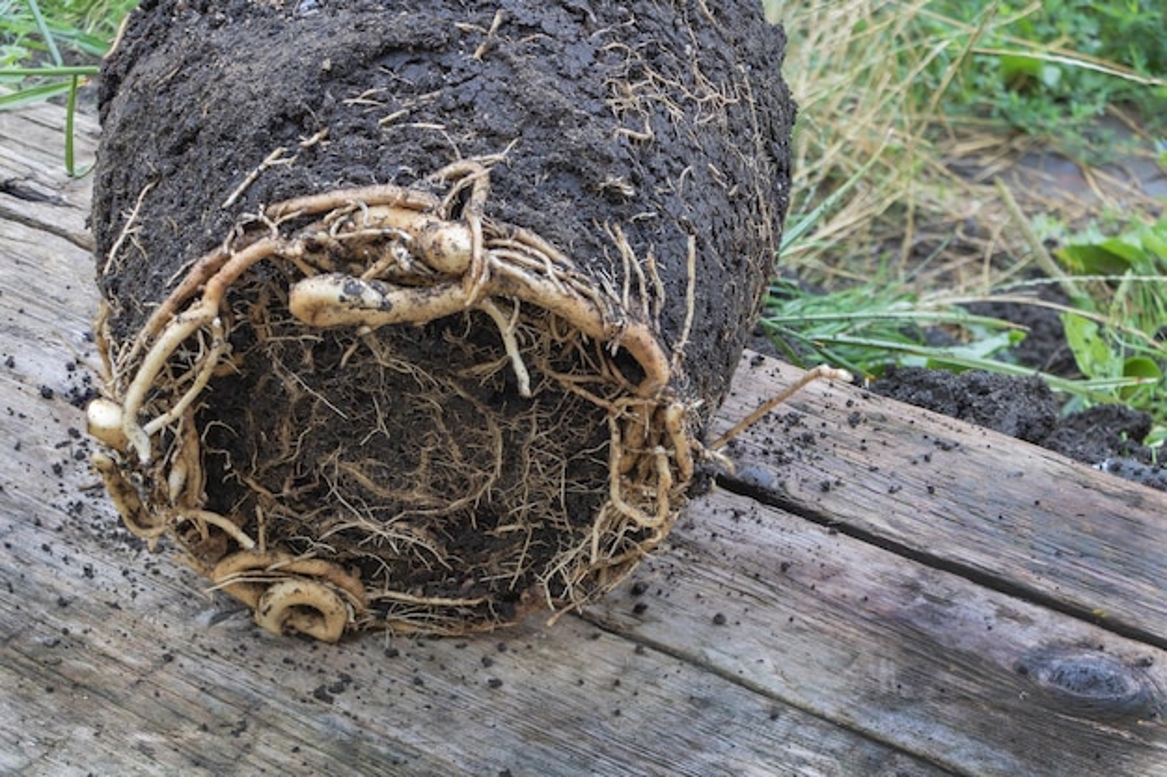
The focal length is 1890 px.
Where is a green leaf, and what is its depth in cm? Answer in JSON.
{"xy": [1093, 259], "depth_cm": 112.9}
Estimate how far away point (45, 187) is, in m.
0.924
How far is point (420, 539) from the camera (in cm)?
71.5
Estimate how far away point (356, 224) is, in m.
0.643
